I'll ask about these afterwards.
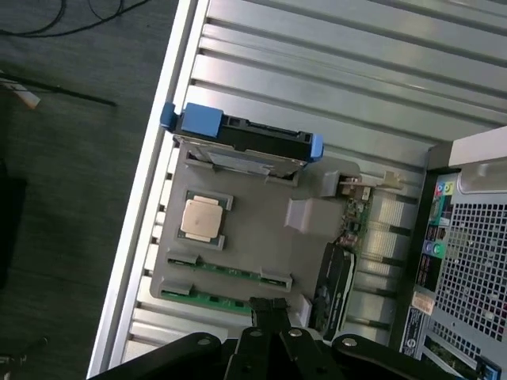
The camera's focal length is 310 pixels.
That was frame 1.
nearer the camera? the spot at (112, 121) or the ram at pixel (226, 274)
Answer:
ram at pixel (226, 274)
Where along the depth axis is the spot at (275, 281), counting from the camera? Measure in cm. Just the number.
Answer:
35.2
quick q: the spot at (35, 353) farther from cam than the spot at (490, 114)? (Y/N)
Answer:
Y.
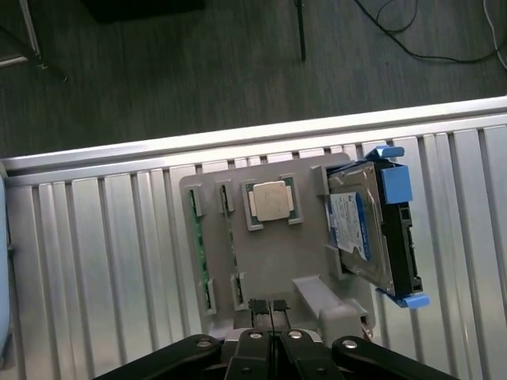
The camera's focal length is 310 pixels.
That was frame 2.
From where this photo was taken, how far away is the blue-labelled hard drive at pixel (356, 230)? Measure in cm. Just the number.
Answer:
27.8
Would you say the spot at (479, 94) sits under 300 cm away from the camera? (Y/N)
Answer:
Y.
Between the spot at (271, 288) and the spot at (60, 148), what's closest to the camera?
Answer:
spot at (271, 288)
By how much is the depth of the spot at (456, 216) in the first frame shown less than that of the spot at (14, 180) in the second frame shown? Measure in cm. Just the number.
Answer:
5.0
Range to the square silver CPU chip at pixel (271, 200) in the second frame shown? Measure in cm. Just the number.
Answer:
36.0
